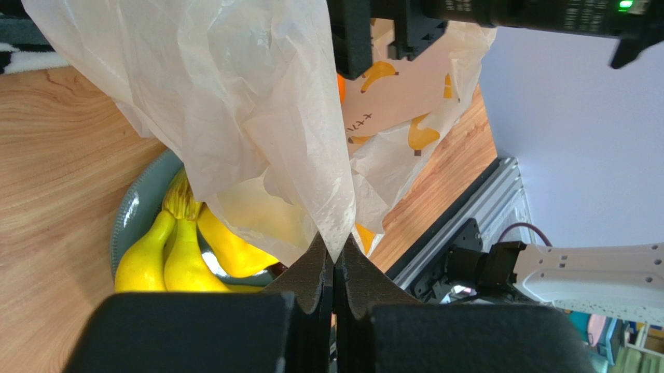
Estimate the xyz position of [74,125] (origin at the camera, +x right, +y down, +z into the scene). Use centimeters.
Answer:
(-20.9, -5.1, 26.5)

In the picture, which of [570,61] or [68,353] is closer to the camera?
[68,353]

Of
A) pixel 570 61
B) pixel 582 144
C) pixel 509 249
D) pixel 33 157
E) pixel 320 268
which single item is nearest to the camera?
pixel 320 268

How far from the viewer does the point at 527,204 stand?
0.770m

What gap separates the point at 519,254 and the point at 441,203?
14.8 cm

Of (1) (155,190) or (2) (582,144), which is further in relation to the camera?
(2) (582,144)

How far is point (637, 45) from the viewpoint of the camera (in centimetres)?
14.4

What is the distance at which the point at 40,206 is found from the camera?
25.4cm

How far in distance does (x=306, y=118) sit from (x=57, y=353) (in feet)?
1.013

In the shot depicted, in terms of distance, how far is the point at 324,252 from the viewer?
4.32 inches

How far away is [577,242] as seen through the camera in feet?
2.404

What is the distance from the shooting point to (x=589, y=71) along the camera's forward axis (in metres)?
0.548

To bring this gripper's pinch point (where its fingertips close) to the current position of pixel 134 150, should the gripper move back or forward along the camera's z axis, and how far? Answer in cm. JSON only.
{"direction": "forward", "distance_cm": 14.2}

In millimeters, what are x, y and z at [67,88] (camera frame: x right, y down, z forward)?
(-212, -79, 262)

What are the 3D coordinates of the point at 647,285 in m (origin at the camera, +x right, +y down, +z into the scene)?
(0.287, 0.089, 0.308)

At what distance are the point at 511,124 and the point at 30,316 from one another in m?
0.774

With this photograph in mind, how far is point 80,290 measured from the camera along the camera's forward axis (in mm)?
271

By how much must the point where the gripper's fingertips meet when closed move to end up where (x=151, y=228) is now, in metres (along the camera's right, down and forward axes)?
(-0.146, 0.012, 0.115)

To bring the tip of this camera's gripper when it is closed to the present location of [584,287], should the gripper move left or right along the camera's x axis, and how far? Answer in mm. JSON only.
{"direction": "right", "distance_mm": 269}

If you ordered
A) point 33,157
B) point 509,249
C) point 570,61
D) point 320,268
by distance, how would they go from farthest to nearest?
point 570,61, point 509,249, point 33,157, point 320,268

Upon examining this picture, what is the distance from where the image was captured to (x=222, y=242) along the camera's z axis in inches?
10.00

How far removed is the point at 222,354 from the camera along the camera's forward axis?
0.099ft

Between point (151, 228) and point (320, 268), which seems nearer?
point (320, 268)

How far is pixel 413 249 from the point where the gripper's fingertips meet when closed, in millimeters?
407

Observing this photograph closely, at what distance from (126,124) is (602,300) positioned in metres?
0.501

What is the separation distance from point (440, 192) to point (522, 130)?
270 mm

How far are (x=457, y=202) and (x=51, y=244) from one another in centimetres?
55.9
